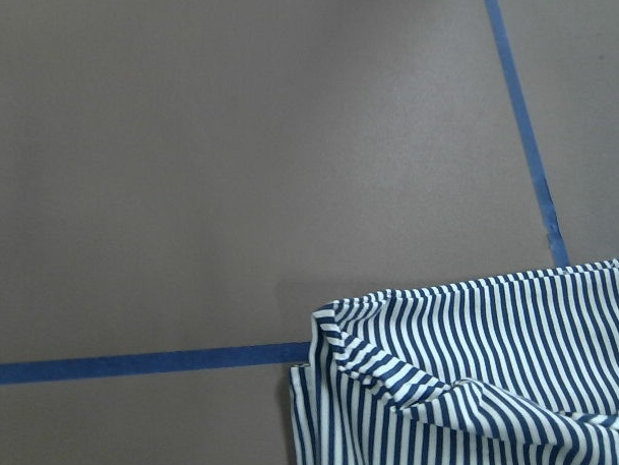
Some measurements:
<question>Identify whichever of the point at (609, 431) and the point at (392, 151) lies farther from the camera.</question>
<answer>The point at (392, 151)</answer>
<question>How far off is the point at (512, 354) from whoever took this picture? No need to be exact. Write numbers in words.</question>
<answer>Two hundred fifty-six millimetres</answer>
<question>How far away does the point at (281, 119) sit from the point where this was shot? No need to be exact. Write numbers in words.</question>
<answer>Two hundred ninety-two millimetres</answer>
<question>Check whether the distance from the camera to the point at (372, 140) is below 180 millimetres. Yes or no?</question>
<answer>No</answer>
<question>i need the depth for the point at (27, 61)
No need to be exact. Write numbers in words.</question>
<answer>Two hundred eighty-six millimetres</answer>
